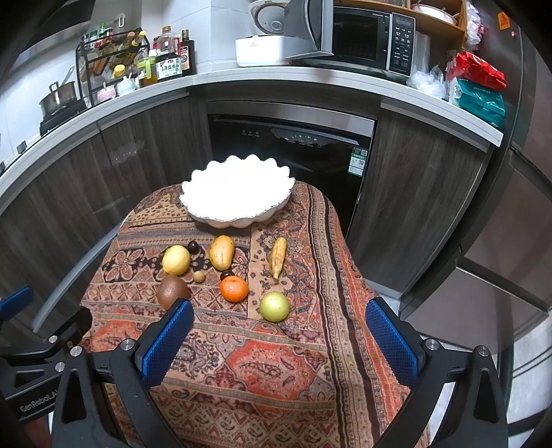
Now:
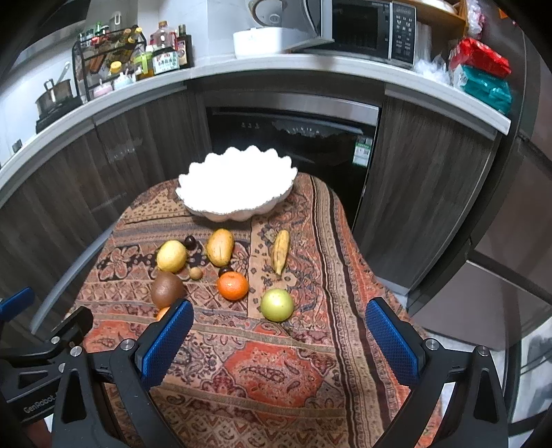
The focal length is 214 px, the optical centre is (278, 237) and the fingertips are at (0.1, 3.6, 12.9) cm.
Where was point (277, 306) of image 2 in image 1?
[275, 308]
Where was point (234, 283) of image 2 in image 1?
[236, 286]
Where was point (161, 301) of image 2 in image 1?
[168, 302]
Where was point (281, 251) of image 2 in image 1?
[279, 257]
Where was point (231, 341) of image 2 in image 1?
[232, 339]
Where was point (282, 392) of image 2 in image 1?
[278, 386]
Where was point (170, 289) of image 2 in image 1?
[176, 291]
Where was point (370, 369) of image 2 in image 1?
[358, 366]
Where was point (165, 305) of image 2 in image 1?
[169, 306]
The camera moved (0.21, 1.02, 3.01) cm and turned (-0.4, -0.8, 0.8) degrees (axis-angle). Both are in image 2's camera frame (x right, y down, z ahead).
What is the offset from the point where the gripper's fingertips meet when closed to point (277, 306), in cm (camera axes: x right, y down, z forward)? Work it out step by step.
Same point in image 1: (275, 308)
Lens distortion: small
Corrected for the turn = (275, 308) rotated by (0.4, 0.8, -0.8) degrees = (279, 306)
Parallax in x = 279 - 277 = 2 px, too small to triangulate
Depth ≈ 28.3 cm
Right of the camera ≈ -0.1 cm
Down from the camera ≈ 9.5 cm
Offset = (right, down, depth) - fingertips = (-0.1, 9.5, 28.3) - (0.1, 3.6, 12.9) = (-0.2, 5.9, 15.4) cm
If I closed now, would that point be between the fingertips? no
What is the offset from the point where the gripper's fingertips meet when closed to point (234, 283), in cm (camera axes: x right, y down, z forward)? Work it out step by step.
Same point in image 1: (236, 286)
Lens distortion: small
Corrected for the turn = (236, 286) rotated by (0.4, 0.8, -0.8) degrees = (240, 285)
Parallax in x = 240 - 234 = 6 px, too small to triangulate
Depth ≈ 30.8 cm
Right of the camera ≈ -6.5 cm
Down from the camera ≈ 6.9 cm
Offset = (right, down, depth) - fingertips = (-6.5, 6.9, 30.8) - (0.1, 3.6, 12.9) = (-6.6, 3.3, 17.9) cm
If I closed now, would that point be between the fingertips? no
